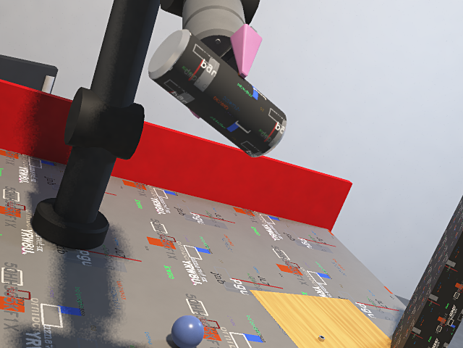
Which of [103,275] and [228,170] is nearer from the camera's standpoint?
[103,275]

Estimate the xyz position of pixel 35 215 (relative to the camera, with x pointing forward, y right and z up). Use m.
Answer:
(0.970, -0.303, -0.064)

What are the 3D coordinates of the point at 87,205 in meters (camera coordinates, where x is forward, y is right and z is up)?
(0.966, -0.222, -0.049)

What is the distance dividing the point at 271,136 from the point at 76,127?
41.9 centimetres

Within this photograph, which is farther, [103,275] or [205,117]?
[103,275]

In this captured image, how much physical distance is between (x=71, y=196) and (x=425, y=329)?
55.6 cm

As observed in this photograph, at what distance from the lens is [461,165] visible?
353.1 centimetres

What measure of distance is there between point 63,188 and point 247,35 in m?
0.490

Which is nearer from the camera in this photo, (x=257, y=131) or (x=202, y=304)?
(x=257, y=131)

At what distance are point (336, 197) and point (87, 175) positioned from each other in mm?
771

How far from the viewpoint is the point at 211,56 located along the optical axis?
0.543m

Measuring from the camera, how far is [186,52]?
0.525m

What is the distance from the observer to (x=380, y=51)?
132.28 inches

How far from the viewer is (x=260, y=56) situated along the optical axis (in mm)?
3365

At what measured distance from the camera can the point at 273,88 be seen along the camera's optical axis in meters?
3.411

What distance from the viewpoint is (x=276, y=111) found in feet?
1.919

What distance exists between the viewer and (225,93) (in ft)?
1.798
